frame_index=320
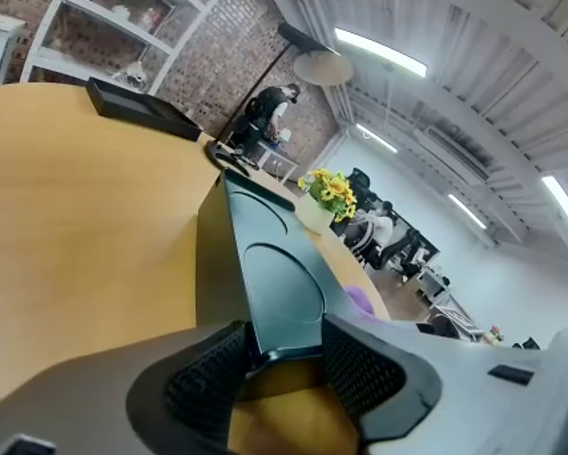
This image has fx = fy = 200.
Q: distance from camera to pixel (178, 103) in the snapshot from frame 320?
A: 202 centimetres
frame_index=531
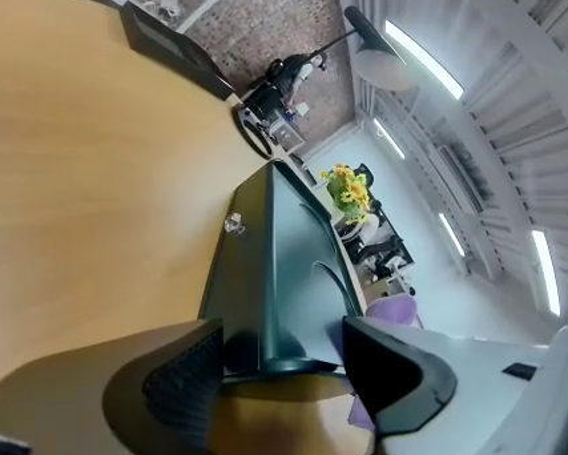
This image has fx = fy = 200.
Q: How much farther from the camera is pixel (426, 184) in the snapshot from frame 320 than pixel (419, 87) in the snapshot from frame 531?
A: 193 centimetres
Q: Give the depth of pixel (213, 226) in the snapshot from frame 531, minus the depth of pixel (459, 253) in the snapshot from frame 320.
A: -384 centimetres
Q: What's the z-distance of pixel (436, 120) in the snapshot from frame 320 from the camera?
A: 270 centimetres
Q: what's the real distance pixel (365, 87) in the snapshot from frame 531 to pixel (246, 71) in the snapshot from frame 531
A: 279 centimetres
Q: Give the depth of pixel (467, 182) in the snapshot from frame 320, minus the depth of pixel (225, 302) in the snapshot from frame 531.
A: 314 centimetres
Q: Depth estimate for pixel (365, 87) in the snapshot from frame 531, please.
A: 361 centimetres
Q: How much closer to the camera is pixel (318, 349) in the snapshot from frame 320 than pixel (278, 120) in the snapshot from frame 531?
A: 235 centimetres
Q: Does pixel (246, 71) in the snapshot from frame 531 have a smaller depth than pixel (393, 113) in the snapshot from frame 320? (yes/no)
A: Yes
